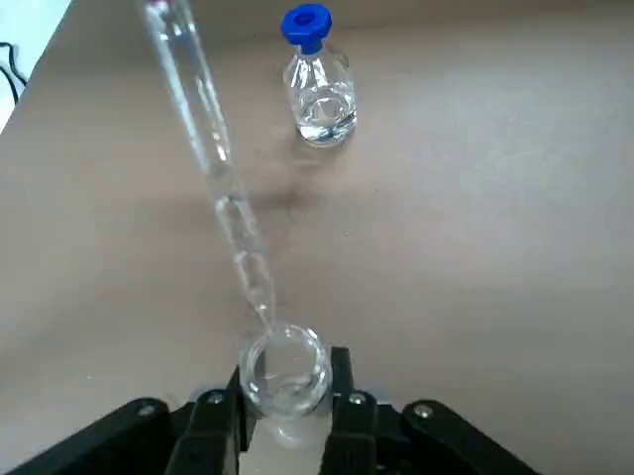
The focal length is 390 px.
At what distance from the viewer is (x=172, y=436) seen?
0.276ft

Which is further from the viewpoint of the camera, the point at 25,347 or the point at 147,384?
the point at 25,347

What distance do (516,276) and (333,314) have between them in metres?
0.132

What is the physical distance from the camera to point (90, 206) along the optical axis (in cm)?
37.5

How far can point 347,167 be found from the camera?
337mm

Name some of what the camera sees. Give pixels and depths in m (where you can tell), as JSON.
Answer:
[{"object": "sample vial", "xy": [285, 371], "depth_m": 0.127}, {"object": "clear glass pipette", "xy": [213, 168]}]

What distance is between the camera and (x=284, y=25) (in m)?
0.275

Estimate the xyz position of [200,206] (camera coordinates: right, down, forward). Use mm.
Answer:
(-107, -33, 349)

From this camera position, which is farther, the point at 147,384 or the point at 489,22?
the point at 489,22

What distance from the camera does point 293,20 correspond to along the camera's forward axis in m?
0.276

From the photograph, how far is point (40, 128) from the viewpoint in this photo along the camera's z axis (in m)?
0.444

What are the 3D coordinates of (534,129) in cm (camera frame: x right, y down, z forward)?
(18.0, -9.5, 31.9)

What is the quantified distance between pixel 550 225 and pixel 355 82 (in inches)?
8.76

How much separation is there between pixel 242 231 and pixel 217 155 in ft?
0.303

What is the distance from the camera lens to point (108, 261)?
34.1cm

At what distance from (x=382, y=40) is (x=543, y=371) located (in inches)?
13.53

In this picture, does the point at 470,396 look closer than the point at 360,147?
Yes

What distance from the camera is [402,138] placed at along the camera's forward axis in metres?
0.340
